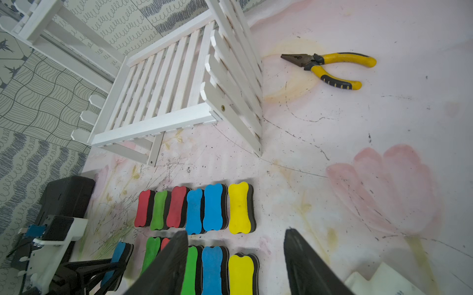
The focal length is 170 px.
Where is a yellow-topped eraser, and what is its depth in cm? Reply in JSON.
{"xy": [240, 192], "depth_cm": 26.5}
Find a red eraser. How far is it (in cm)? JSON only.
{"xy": [178, 207], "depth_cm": 31.7}
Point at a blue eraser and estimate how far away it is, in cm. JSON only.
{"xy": [194, 195], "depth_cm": 30.8}
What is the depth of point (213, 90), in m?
0.170
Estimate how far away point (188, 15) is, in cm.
53.9
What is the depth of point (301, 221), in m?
0.229
